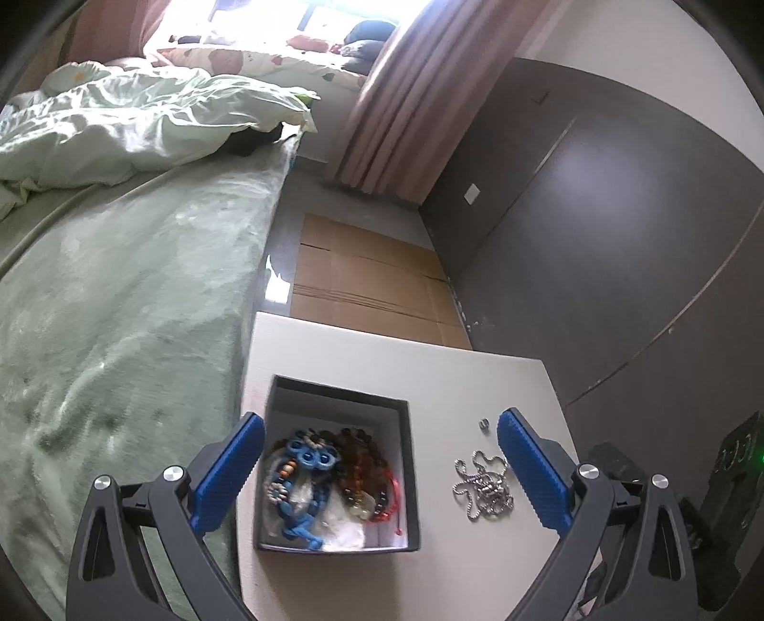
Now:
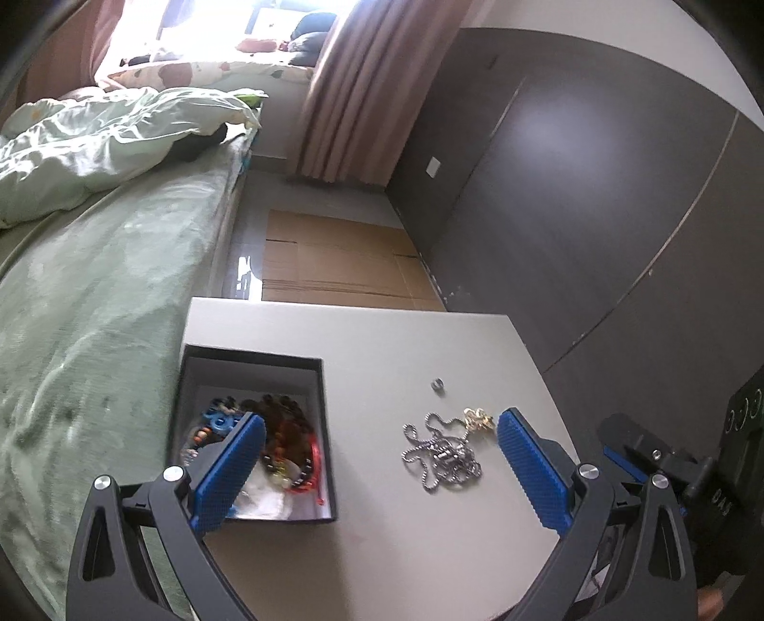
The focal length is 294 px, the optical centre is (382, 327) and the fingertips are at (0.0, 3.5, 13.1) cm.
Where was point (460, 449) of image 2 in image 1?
[499, 484]
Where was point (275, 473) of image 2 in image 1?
[354, 505]
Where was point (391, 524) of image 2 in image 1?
[440, 550]
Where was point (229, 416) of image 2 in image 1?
[316, 451]
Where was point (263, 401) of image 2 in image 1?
[342, 434]
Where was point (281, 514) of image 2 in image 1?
[362, 544]
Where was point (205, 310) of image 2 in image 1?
[273, 329]
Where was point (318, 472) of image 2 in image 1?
[395, 505]
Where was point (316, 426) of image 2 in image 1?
[394, 462]
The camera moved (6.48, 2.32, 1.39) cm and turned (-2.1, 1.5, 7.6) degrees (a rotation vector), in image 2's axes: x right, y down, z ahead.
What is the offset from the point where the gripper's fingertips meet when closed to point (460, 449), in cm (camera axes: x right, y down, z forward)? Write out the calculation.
Match in image 1: (499, 484)
Lens distortion: too large to triangulate
Depth by eye: about 26.8 cm
Right of the camera: about 7.8 cm
Down from the camera: about 12.2 cm
From the fingertips = (right, down, depth) - fingertips = (7.8, 12.2, 26.8) - (0.0, 3.5, 13.1) = (7.8, 8.7, 13.7) cm
Between the fingers? no
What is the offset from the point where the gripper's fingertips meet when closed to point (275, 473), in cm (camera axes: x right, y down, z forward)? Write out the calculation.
Match in image 1: (354, 505)
Lens distortion: too large to triangulate
Depth by eye: about 17.2 cm
Right of the camera: about -7.3 cm
Down from the camera: about 9.9 cm
From the fingertips = (right, down, depth) - fingertips = (-7.3, 9.9, 17.2) - (0.0, 3.5, 13.1) = (-7.3, 6.4, 4.1) cm
Between the fingers? no
